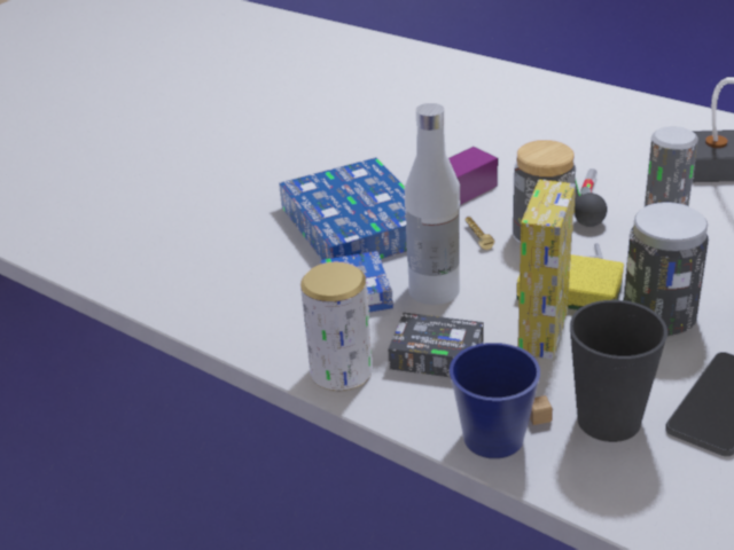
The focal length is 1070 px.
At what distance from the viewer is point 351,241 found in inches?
50.09

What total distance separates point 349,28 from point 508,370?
105.4 cm

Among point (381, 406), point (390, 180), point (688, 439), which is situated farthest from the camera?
point (390, 180)

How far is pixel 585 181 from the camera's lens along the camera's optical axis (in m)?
1.405

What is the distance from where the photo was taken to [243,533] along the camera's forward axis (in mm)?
2014

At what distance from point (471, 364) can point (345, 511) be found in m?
1.090

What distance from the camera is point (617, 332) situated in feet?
3.393

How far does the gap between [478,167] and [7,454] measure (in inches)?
52.10

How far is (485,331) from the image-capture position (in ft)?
3.861

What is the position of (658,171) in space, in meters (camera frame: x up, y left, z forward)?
(0.121, -0.341, 1.251)

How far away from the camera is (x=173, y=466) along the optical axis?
2.170m

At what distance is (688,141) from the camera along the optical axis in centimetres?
123.0

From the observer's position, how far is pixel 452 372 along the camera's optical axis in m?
0.992

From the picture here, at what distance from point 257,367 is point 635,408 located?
0.398 metres

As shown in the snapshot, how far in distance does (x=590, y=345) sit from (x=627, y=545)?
202mm

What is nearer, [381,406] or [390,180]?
[381,406]

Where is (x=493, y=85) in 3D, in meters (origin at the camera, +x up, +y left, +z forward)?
(0.300, -0.200, 1.694)

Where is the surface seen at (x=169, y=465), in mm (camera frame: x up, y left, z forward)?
(-386, 400, 2173)

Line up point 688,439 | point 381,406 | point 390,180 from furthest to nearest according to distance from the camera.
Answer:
point 390,180, point 381,406, point 688,439

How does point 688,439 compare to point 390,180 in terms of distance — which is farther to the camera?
point 390,180

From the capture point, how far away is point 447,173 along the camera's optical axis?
1.144 m

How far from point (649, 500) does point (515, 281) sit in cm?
35.9
